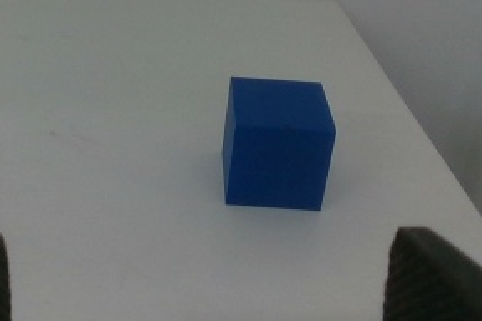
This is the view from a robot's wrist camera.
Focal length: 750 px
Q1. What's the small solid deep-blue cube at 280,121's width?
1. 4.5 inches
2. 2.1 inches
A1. 2. 2.1 inches

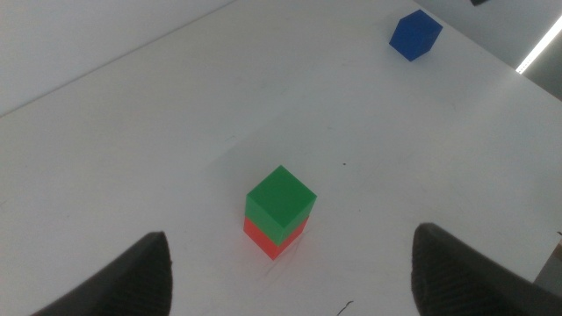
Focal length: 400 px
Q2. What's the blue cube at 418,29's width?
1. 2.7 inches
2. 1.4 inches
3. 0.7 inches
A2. 1. 2.7 inches

